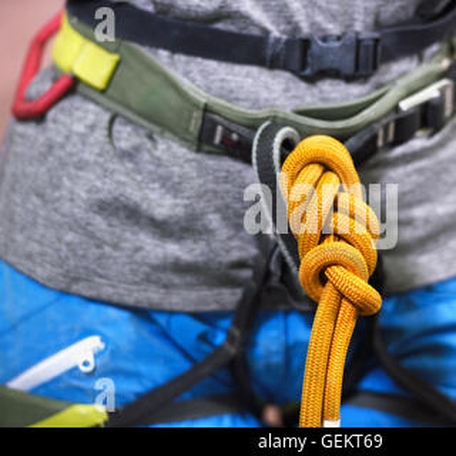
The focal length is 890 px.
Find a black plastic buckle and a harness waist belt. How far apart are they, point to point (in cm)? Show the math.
Black plastic buckle: at (342, 54), depth ≈ 64.0 cm
Harness waist belt: at (238, 127), depth ≈ 63.1 cm
Offset in the image plane ≈ 9.1 cm
Depth offset = 64.0 - 63.1 = 0.9 cm
Straight-line distance = √(offset in the image plane² + depth offset²) = √(9.1² + 0.9²) = 9.1 cm
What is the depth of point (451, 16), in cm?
68.7
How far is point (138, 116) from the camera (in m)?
0.64
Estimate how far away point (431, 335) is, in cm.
72.4
